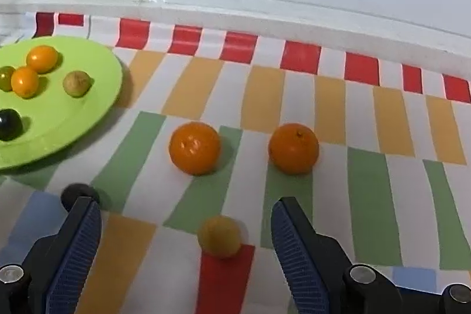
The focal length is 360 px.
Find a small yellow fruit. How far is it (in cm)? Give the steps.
Pixel: (220, 235)
Edge pixels: (211, 256), (231, 217)
Size in the image = sqrt((231 - 211)**2 + (256 - 217)**2) = 44 px
Physical size ~ 2.8 cm
Depth = focal length * physical size / size in the image = 360 * 2.8 / 44 = 22.9 cm
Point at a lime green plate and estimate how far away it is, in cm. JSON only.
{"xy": [93, 79], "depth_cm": 36.5}
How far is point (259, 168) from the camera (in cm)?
28.4
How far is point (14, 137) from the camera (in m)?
0.308
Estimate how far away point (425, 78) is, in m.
0.363
